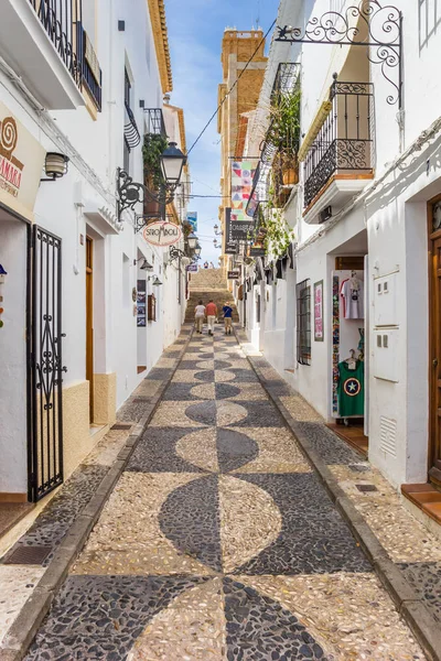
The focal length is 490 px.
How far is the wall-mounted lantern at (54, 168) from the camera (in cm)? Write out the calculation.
Edges: (54, 151), (54, 181)
Real size ~ 25.1 cm
Size in pixels = 181 - 151 = 30 px
Depth = focal length * real size / size in pixels = 490 * 25.1 / 30 = 410.0 cm
